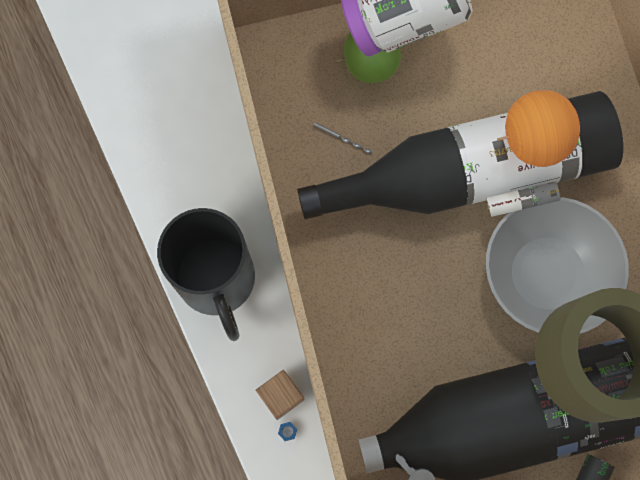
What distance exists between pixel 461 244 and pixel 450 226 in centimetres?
2.1

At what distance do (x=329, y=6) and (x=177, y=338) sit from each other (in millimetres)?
894

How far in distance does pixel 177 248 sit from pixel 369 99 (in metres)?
0.248

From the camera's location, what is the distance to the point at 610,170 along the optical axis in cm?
96.7

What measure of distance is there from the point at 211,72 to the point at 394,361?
0.346 metres

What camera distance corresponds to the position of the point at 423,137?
90.9 cm

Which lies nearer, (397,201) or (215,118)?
(397,201)

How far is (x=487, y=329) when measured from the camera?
3.054ft

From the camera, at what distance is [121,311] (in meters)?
1.768

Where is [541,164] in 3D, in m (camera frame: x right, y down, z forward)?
(0.193, -0.066, 0.854)

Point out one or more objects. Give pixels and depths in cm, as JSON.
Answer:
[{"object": "mug", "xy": [207, 264], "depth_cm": 94.7}]

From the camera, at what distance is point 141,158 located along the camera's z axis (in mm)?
977

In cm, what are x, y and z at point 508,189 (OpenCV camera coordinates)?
(17.6, -4.7, 91.3)

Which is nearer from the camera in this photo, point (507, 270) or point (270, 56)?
point (507, 270)

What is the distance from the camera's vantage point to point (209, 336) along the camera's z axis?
934mm

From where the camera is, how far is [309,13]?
1.010 metres

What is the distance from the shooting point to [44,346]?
1.754 metres
